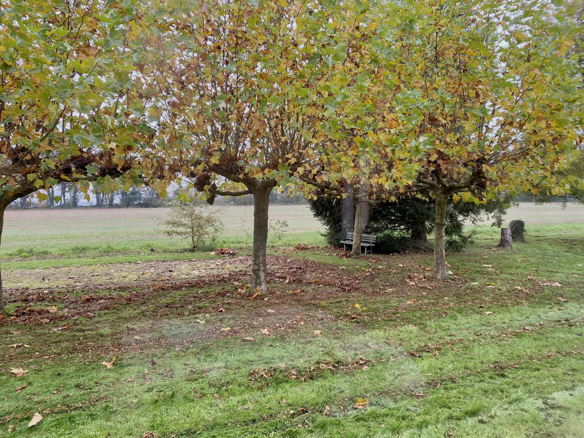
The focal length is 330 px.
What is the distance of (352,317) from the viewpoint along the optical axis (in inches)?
224

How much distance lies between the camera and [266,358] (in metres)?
4.16

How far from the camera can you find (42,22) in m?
4.55

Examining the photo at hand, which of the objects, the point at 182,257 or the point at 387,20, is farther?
the point at 182,257

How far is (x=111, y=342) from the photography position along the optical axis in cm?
466

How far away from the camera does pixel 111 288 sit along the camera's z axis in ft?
25.8

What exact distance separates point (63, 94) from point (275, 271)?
7289mm

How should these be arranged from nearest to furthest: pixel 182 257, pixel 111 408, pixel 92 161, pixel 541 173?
pixel 111 408 → pixel 92 161 → pixel 541 173 → pixel 182 257

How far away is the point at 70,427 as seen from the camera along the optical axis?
2.88 metres

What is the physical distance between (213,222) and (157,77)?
33.3ft

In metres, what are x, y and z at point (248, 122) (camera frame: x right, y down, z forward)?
(-0.70, -1.57, 5.41)

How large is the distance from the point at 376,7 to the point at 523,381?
546cm

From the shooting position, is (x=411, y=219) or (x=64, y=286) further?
(x=411, y=219)

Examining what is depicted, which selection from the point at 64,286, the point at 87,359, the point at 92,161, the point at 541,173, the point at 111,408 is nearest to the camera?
the point at 111,408

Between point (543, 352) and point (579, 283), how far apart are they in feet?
17.3

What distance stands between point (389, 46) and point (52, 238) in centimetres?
2096

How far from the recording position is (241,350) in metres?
4.38

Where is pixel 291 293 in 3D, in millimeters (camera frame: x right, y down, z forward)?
(-21, 1575, 7043)

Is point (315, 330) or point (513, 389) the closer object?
point (513, 389)

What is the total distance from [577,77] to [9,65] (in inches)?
324

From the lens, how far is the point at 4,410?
3.08 meters

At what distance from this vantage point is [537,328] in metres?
5.24

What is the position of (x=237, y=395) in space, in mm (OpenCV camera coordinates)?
(-551, 1785, 3393)
